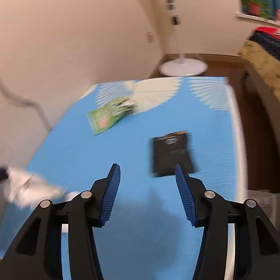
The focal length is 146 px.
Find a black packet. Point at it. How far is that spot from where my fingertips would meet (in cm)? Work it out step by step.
Where the fingertips would meet: pixel (148, 172), depth ≈ 12.9 cm
Black packet: pixel (171, 152), depth ≈ 24.3 cm
Forward = object depth - fingertip depth = 24.3 - 12.9 = 11.4 cm
Right of the fingertips ≈ 3.9 cm
Down from the fingertips ≈ -0.3 cm
Total distance = √(forward² + right² + down²) = √(11.4² + 3.9² + (-0.3)²) = 12.1 cm
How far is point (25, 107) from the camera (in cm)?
27.9
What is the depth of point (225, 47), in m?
1.042
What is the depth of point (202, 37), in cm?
105.3
